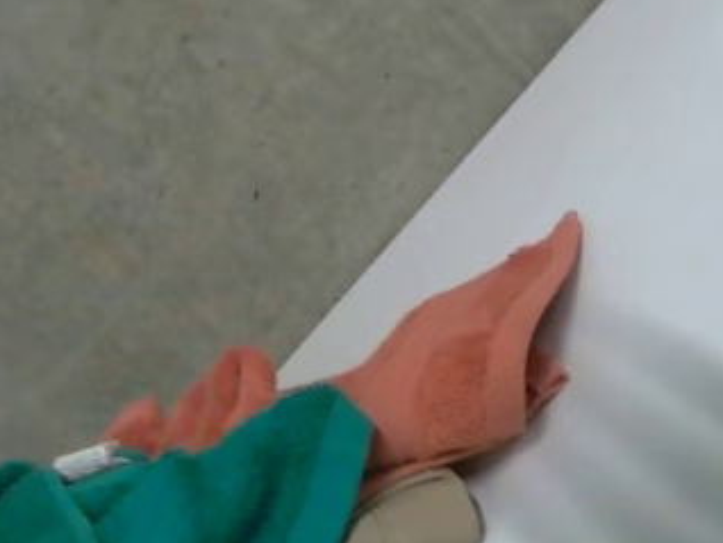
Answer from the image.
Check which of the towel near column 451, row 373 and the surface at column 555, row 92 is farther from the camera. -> surface at column 555, row 92
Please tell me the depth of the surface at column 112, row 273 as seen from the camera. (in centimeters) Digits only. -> 64.8
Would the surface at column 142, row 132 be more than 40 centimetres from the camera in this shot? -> yes
